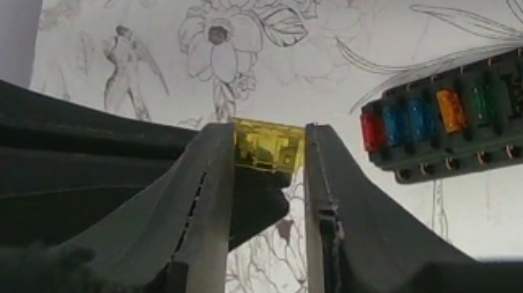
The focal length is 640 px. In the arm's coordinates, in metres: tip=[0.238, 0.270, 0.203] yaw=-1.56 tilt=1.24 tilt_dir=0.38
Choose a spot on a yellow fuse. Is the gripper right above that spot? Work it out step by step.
Yellow fuse: pixel (264, 145)
Spot straight below the gripper: (251, 141)
Error right in the image: about 0.004 m
Error up in the image: about -0.001 m
Image right, in the arm's axes = (cos(yaw), sin(yaw)) = (cos(-1.56), sin(-1.56)) = (0.011, -1.000)
Image up, in the arm's axes = (-sin(yaw), cos(yaw)) = (1.000, 0.011)
Move = error right * image right + error up * image up = 0.004 * (0.011, -1.000) + (-0.001) * (1.000, 0.011) = (-0.001, -0.004) m
Goal = tip + move = (0.238, 0.270) + (-0.001, -0.004) = (0.237, 0.266) m
Distance to move = sqrt((-0.001)^2 + (-0.004)^2) = 0.004 m
Lined up (within 0.02 m)? 0.004 < 0.02, so yes
